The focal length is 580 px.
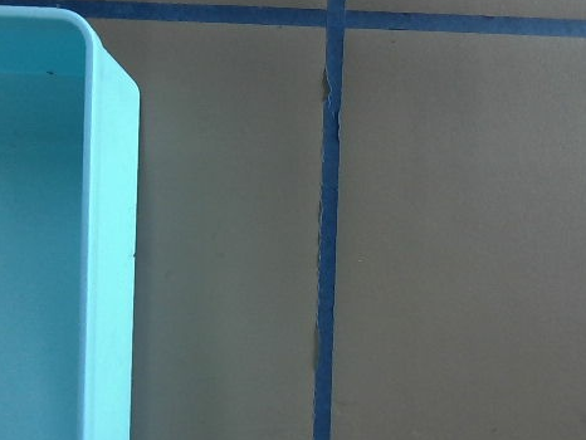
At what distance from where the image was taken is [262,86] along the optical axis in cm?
33.9

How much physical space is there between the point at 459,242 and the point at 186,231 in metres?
0.162

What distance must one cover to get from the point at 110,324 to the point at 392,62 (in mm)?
211

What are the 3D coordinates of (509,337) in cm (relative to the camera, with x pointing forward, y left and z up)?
(34.9, -13.1, -7.1)

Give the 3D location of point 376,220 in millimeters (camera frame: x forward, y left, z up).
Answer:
(344, -50, 0)

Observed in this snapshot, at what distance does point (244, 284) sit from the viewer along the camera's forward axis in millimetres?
348

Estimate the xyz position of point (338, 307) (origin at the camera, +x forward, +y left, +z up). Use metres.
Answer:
(0.348, -0.028, -0.052)

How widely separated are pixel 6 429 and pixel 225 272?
157mm

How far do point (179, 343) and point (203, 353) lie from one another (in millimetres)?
15

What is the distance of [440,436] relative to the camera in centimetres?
35.3

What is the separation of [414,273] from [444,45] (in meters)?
0.136

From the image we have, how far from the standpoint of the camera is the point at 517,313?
34.8cm

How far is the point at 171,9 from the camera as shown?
0.336m

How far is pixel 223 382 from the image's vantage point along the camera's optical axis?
352 millimetres

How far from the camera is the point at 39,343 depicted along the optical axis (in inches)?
13.71

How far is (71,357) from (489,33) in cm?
31.1

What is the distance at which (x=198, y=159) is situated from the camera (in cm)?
34.2

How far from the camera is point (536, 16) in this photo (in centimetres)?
33.5
